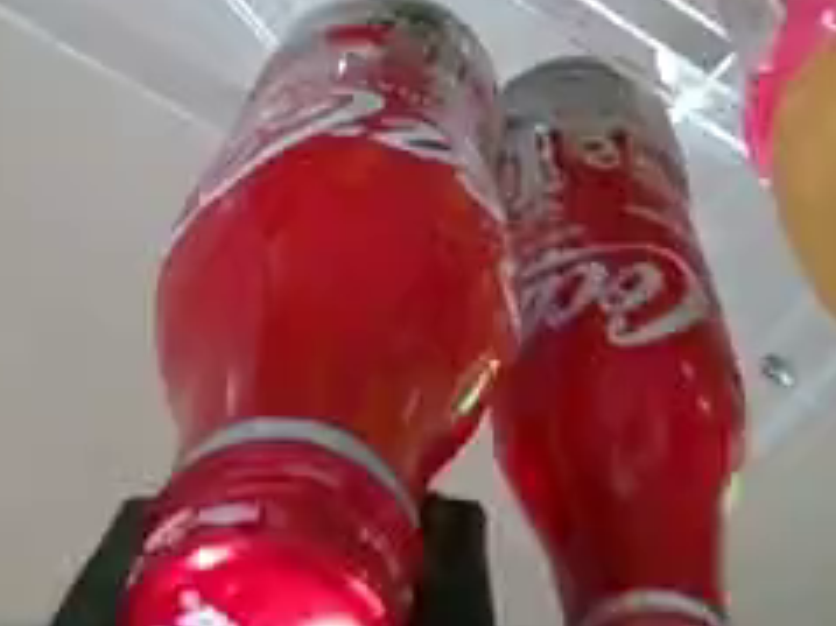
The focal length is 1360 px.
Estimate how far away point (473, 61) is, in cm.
25.5
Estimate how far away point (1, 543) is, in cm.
68.8
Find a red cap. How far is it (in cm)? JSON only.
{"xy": [271, 596], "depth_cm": 12.3}
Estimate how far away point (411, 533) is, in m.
0.134
